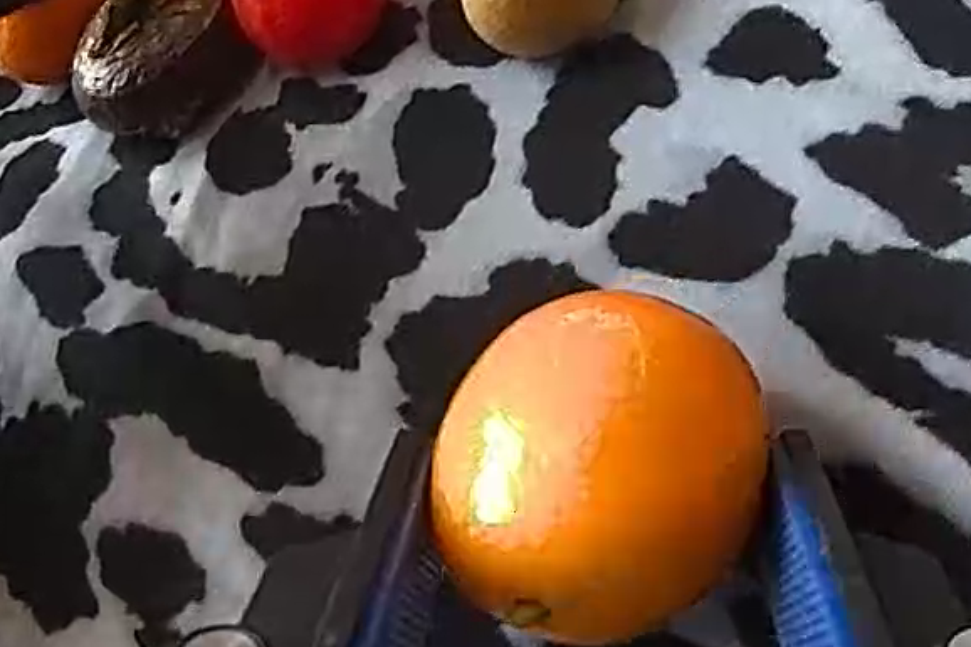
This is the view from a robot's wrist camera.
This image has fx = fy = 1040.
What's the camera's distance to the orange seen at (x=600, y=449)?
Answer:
Around 10.2 centimetres
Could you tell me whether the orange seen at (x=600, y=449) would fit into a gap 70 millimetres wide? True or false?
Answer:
True
